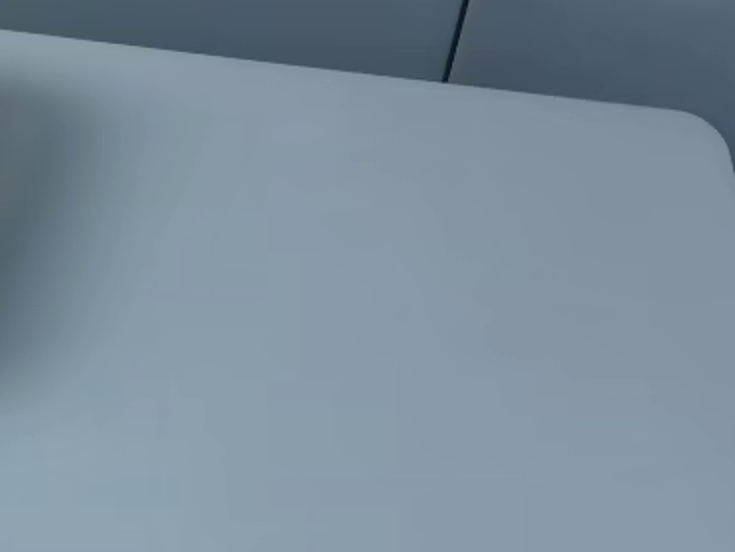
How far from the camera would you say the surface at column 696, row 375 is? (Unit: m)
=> Around 0.605 m.
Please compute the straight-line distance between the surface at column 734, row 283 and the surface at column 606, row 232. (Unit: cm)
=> Around 7.3 cm.
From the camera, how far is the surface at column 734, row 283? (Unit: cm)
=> Around 64.3 cm.
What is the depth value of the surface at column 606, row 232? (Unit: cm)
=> Around 65.0 cm.
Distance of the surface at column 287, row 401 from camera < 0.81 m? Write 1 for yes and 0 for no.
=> 1
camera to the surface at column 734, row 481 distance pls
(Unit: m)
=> Around 0.573 m.
